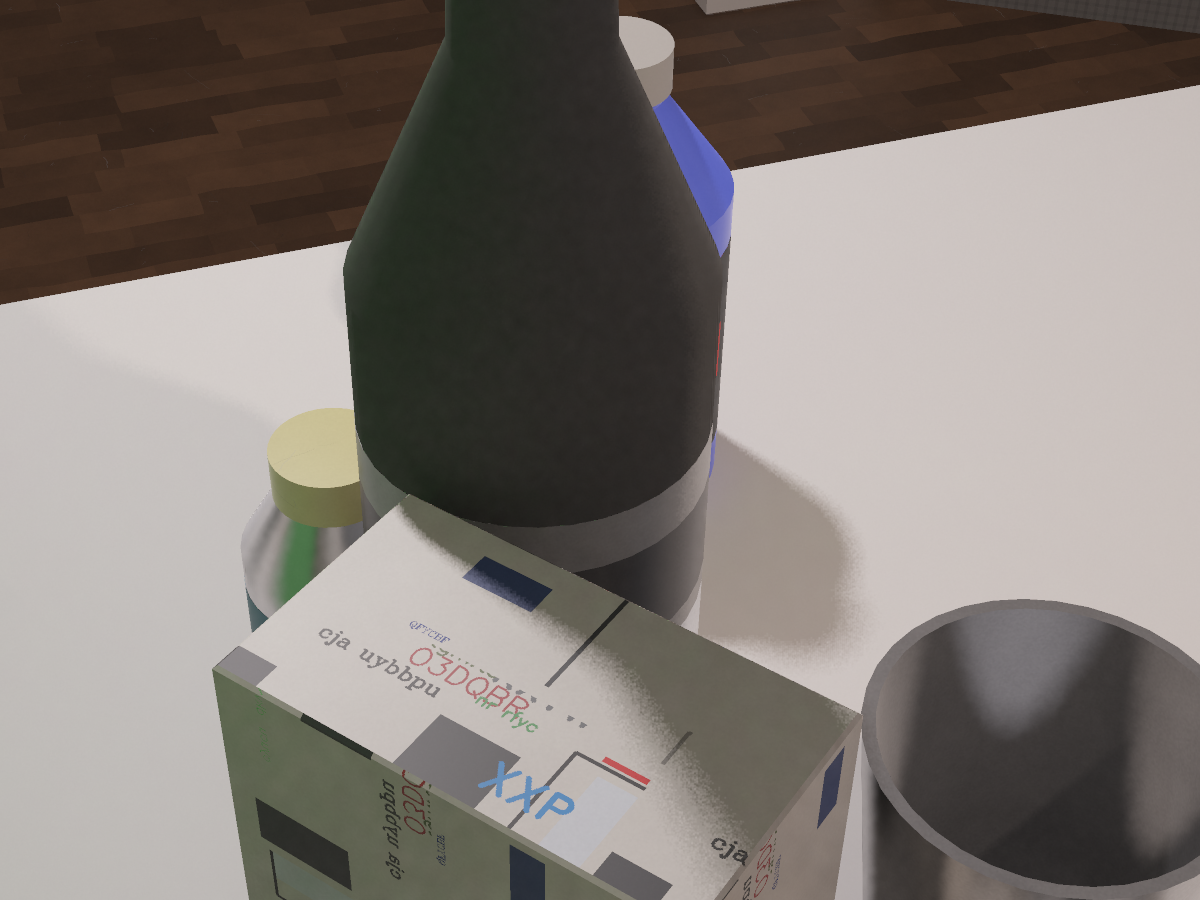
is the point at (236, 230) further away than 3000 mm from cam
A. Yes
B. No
B.
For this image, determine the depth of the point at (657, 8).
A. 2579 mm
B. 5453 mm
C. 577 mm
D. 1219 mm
A.
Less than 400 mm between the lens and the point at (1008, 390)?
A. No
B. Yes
A.
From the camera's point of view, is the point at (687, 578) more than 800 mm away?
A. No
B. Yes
A.
